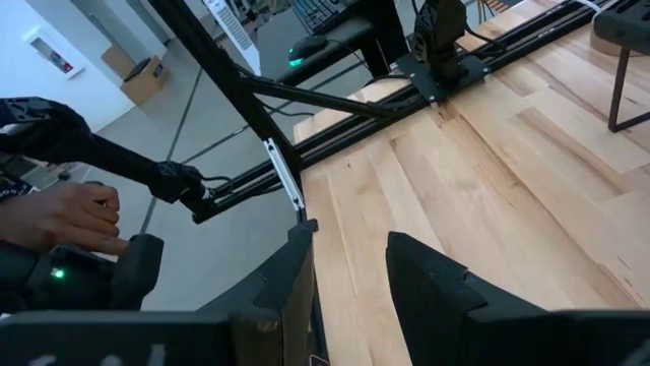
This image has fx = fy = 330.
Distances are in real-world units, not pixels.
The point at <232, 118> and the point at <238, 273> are 79 inches apart.
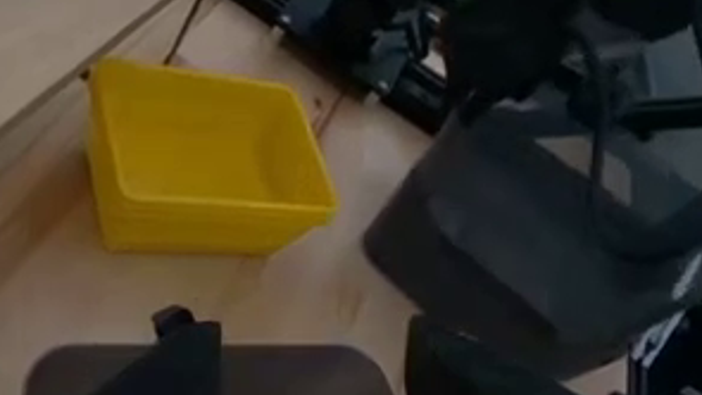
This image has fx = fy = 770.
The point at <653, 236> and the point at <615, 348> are 3 inches apart.
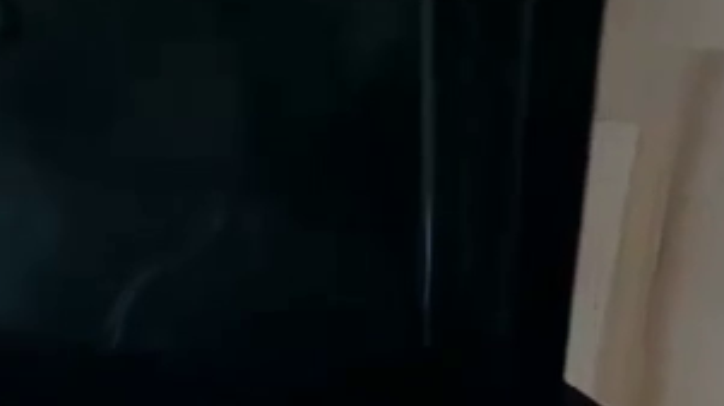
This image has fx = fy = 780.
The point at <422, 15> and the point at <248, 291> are 4 inches apart.
